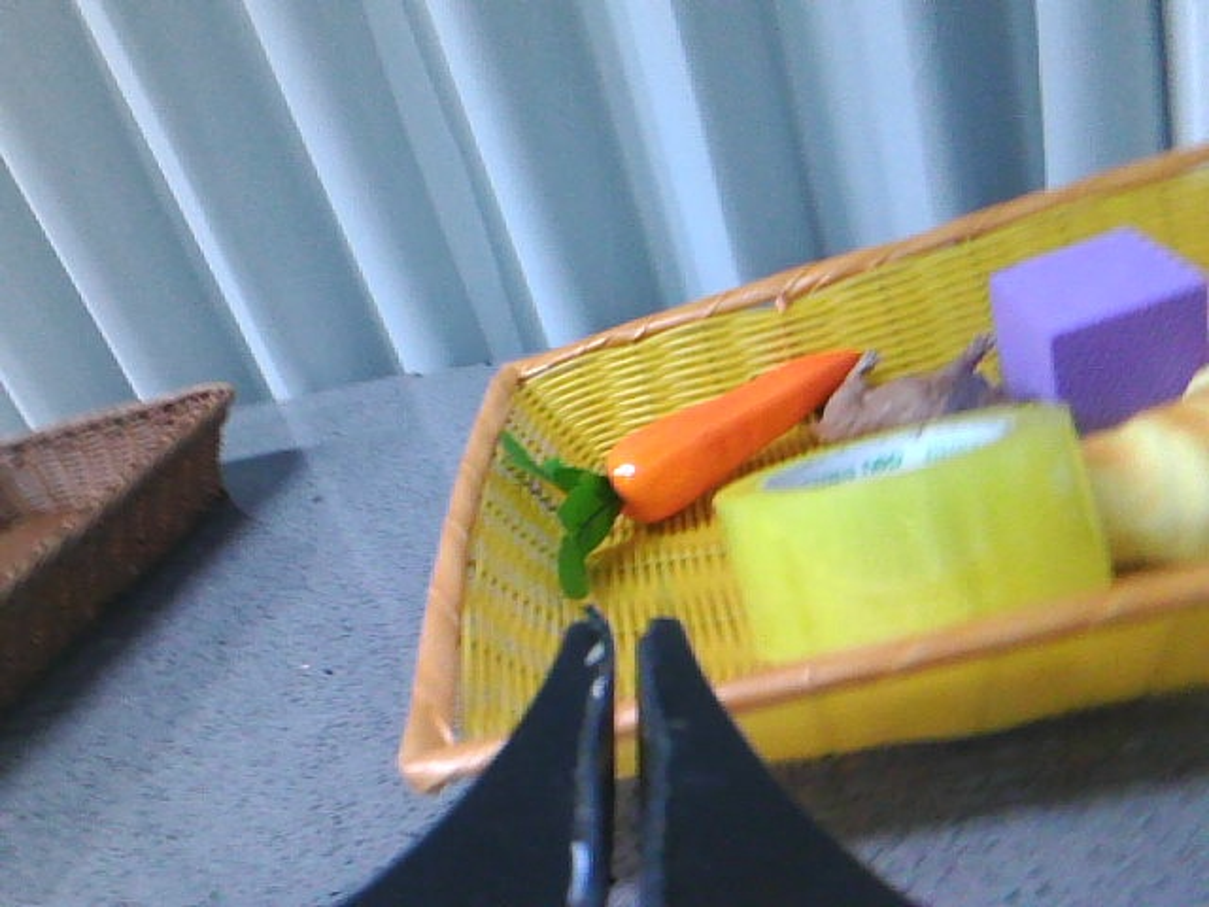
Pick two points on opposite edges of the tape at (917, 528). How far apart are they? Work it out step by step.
Actual size: about 10.1 cm
Edges: (737, 578), (1091, 484)
Apparent size = sqrt((1091 - 737)^2 + (578 - 484)^2) = 366 px
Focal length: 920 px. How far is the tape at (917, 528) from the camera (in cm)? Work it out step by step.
Depth = focal length * actual size / apparent size = 920 * 10.1 / 366 = 25.4 cm
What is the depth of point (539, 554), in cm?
39.0
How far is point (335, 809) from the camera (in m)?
0.337
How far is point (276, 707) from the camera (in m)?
0.403
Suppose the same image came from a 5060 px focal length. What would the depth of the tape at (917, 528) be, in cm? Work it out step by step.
Depth = focal length * actual size / apparent size = 5060 * 10.1 / 366 = 139.6 cm
